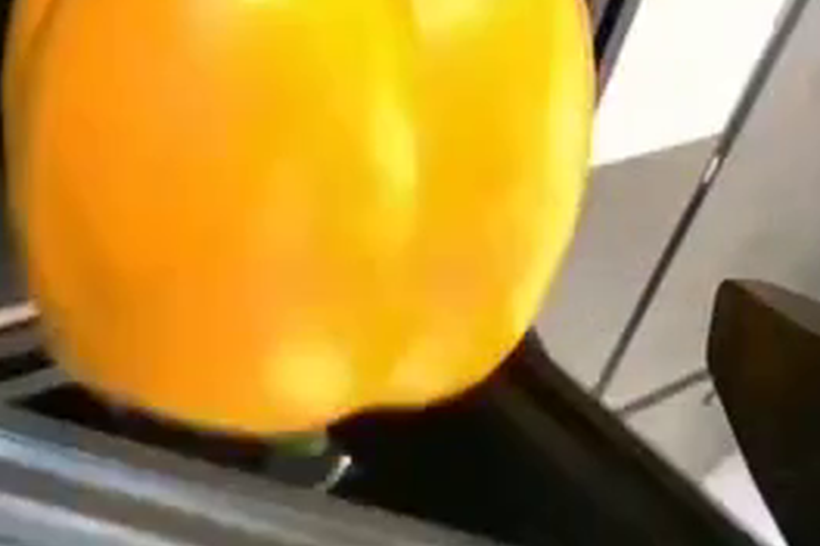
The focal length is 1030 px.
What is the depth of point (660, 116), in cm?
30.4
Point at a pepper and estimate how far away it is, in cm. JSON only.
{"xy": [293, 122], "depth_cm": 11.4}
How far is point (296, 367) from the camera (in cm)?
12.5
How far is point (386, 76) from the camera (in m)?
0.117
